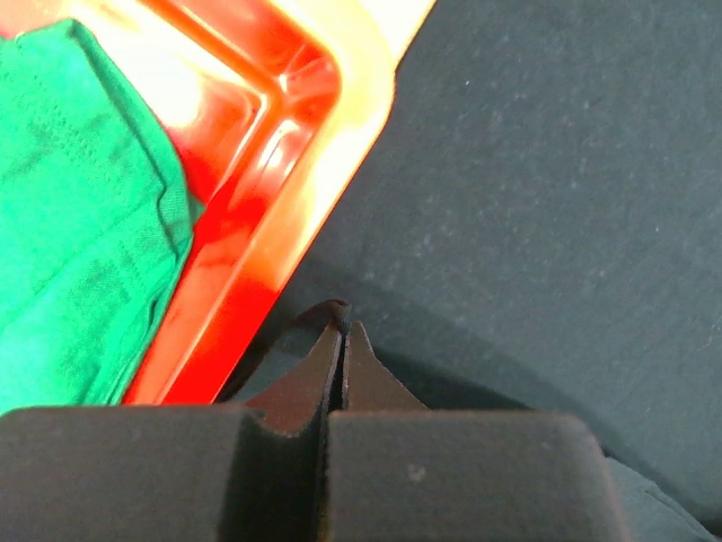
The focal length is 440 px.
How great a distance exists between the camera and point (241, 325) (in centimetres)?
11.4

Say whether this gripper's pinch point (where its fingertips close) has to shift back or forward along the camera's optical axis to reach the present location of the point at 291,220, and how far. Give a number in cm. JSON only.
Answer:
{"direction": "back", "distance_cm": 4.2}

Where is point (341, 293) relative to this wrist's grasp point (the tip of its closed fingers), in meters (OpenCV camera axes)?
(-0.004, -0.011, 0.050)

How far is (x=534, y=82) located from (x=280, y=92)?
11.7 centimetres

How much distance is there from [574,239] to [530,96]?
0.260 feet

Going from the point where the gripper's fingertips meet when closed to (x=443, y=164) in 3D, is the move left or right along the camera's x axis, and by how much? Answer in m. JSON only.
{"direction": "right", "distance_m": 0.042}

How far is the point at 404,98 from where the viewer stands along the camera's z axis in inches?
7.24

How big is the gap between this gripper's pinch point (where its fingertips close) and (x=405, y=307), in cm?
6.8

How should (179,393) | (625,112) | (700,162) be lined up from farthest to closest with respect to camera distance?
1. (700,162)
2. (625,112)
3. (179,393)

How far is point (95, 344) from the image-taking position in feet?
0.549

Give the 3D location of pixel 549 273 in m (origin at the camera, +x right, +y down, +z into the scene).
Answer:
(0.099, -0.001, 0.234)

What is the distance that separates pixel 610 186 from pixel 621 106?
4.0 centimetres

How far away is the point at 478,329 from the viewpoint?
0.230 meters

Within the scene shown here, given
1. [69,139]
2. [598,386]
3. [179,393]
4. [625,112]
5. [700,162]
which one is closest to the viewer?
[179,393]

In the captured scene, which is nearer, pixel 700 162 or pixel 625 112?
pixel 625 112

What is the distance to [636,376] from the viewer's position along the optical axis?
28.2cm

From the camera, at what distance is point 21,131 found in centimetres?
13.6

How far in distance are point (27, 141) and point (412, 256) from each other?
0.488 feet

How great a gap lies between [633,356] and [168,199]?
0.913ft

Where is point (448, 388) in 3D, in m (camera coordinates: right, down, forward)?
(0.045, 0.060, 0.235)

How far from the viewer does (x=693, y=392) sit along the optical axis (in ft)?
1.010

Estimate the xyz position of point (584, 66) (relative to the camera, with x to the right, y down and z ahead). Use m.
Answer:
(0.104, -0.099, 0.206)

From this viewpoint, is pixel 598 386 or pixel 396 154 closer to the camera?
pixel 396 154

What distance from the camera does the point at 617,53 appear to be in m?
0.210

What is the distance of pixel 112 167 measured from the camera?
15.0 cm

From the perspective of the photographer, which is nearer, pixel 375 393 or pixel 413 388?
pixel 375 393

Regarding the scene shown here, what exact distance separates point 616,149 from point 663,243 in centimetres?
7.1
